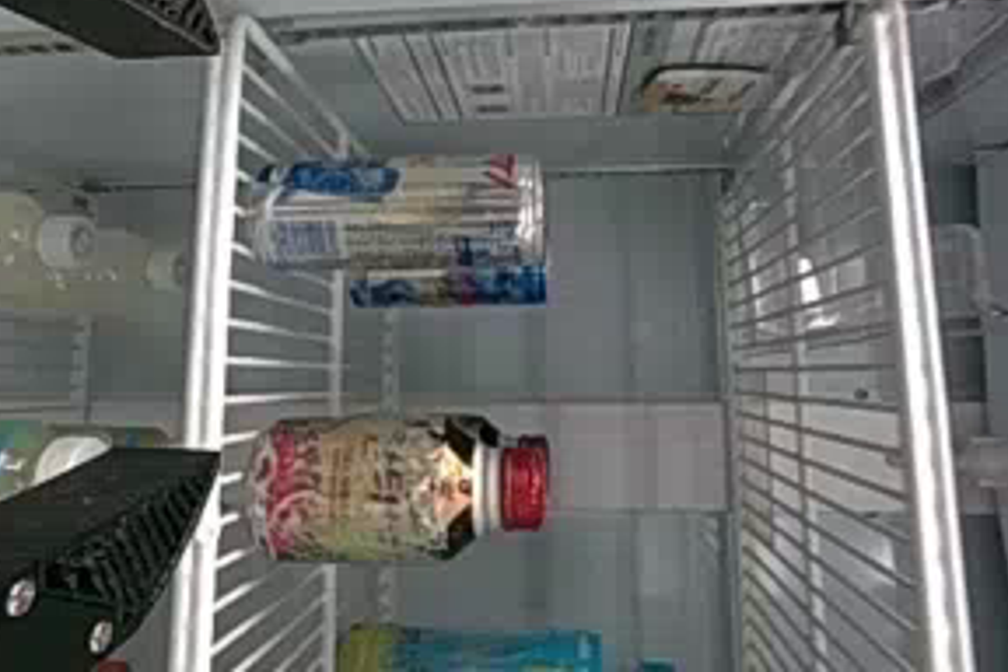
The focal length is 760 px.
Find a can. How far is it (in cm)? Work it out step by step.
Position in the image: (418, 211)
Edges: (253, 211), (540, 211)
Span in pixels = 540 − 253 = 287 px
Real span ≈ 13.1 cm
Distance from the camera = focal length × real span / span in pixels = 760 × 13.1 / 287 = 34.7 cm
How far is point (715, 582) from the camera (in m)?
0.59
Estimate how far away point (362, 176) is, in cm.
34.7
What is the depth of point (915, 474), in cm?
27.5
